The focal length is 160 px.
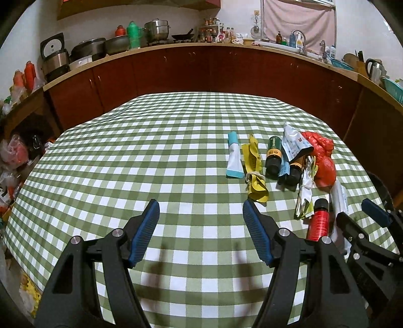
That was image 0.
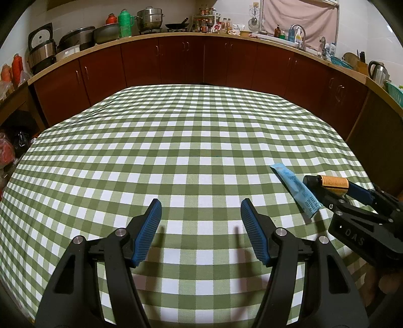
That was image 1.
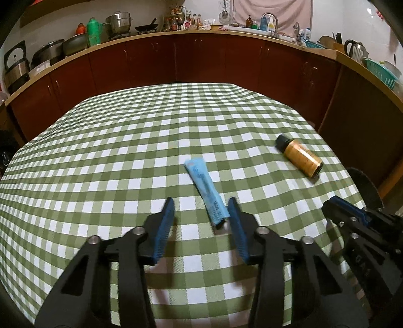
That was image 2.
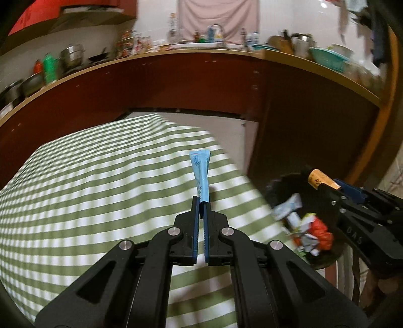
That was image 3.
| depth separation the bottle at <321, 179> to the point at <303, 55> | 17.2 in. |
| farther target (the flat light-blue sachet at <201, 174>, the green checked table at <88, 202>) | The green checked table. |
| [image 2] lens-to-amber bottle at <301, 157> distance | 6.3 in. |
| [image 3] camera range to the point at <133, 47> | 60.2 in. |
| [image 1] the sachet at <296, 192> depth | 6.0 in. |
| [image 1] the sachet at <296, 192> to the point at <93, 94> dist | 47.3 in. |
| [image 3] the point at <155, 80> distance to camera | 60.1 in. |
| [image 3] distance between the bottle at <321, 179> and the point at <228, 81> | 60.2 in. |
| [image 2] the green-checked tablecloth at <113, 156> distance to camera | 7.3 in. |
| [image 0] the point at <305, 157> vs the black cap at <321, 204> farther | The point at <305, 157>. |
